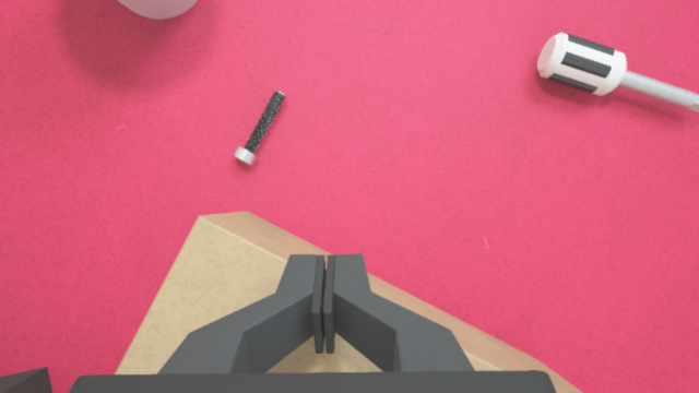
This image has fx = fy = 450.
Looking through the camera, the screwdriver at (603, 71) is about 236 millimetres away.
From the viewpoint of this photo, the bolt at (260, 129) is 241 millimetres away.
The point at (9, 296) appears at a camera distance of 241 millimetres.
The point at (506, 46) lies at roughly 259 millimetres from the camera.
The distance between the lens and the point at (478, 284) is 256 millimetres.
Taking depth into account, the bolt at (260, 129) and the screwdriver at (603, 71) are 185 millimetres apart.
